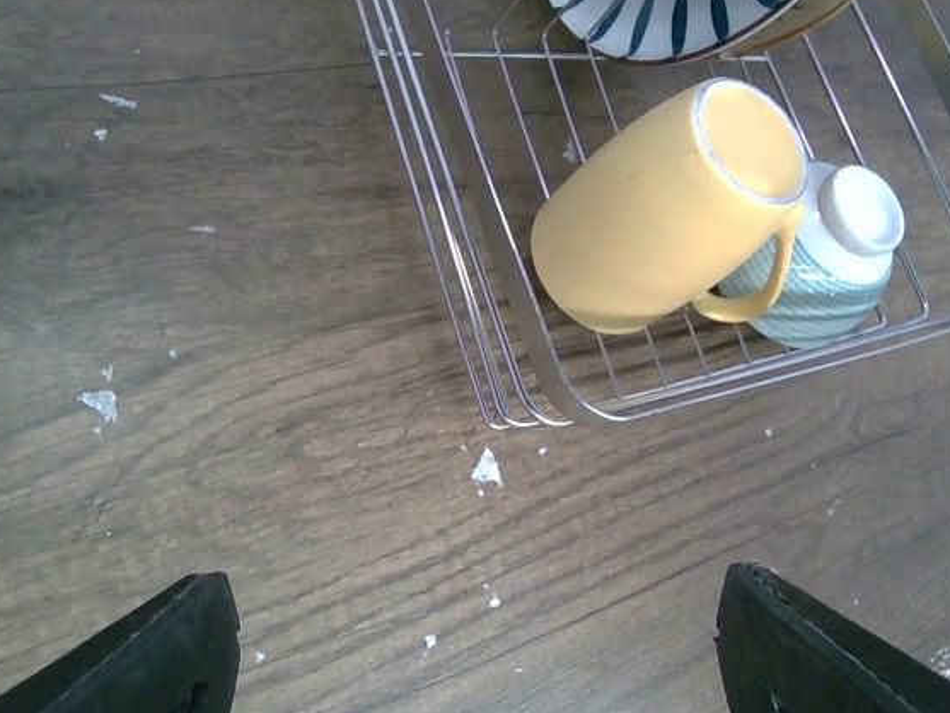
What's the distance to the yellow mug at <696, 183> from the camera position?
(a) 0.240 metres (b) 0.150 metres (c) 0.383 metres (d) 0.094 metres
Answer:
a
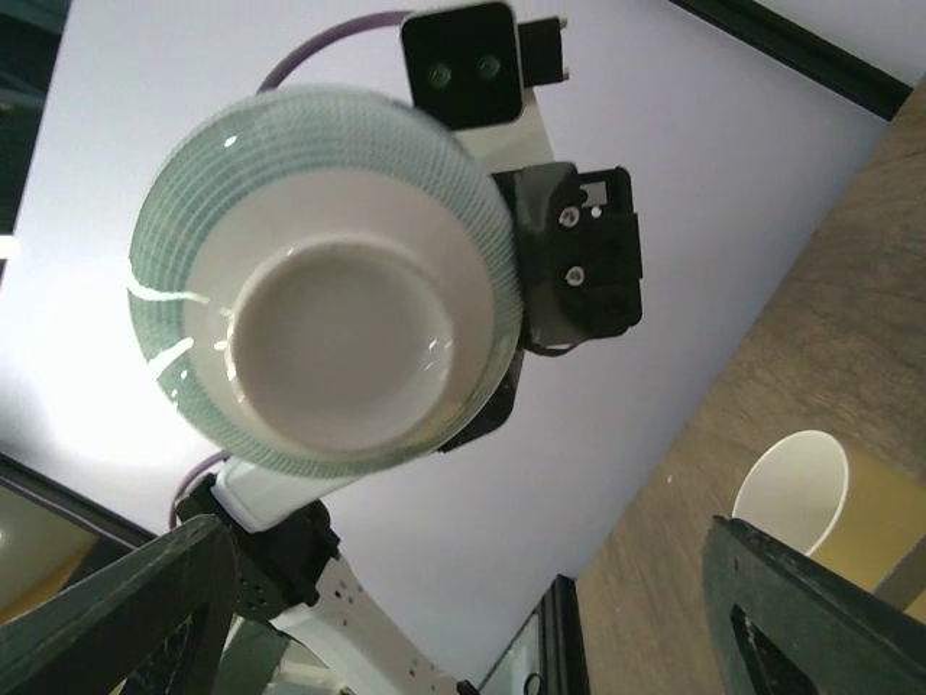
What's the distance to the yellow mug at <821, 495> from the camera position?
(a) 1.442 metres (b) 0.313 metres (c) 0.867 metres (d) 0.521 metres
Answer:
b
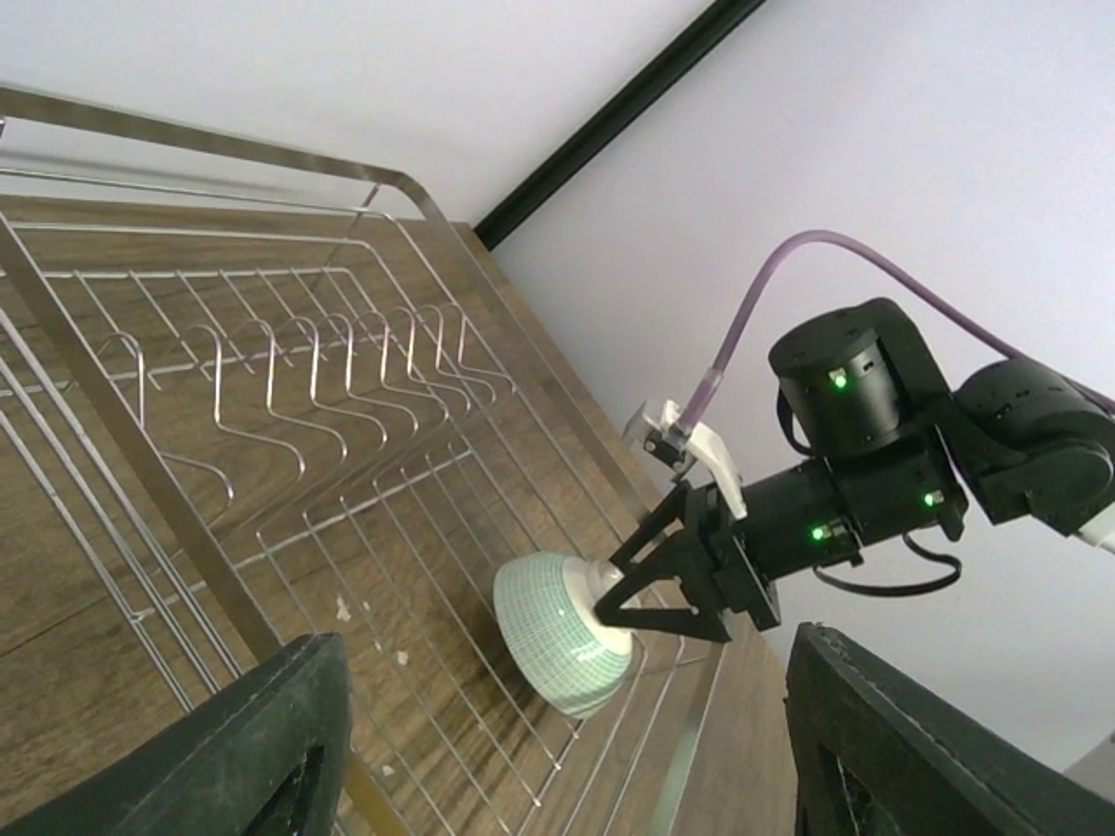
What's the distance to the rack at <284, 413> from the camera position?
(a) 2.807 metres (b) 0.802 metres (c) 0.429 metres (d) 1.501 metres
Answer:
c
